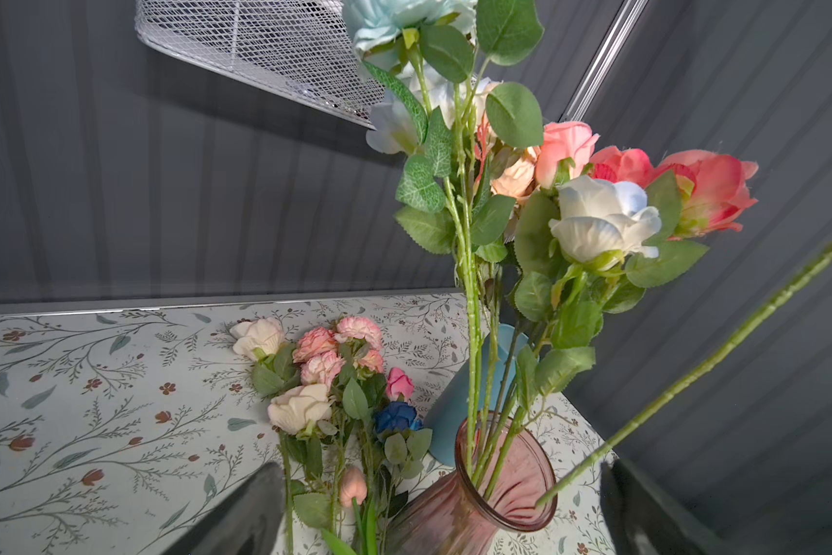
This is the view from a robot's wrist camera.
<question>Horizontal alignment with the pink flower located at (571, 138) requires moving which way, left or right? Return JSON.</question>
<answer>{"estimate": "right"}</answer>
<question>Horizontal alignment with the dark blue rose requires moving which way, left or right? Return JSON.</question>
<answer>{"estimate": "left"}</answer>
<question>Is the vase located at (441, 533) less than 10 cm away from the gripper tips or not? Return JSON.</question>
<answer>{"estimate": false}</answer>
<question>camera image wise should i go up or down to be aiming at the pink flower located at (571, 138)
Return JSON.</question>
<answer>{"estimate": "up"}</answer>
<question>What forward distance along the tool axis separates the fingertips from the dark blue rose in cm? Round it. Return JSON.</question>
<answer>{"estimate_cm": 27}</answer>
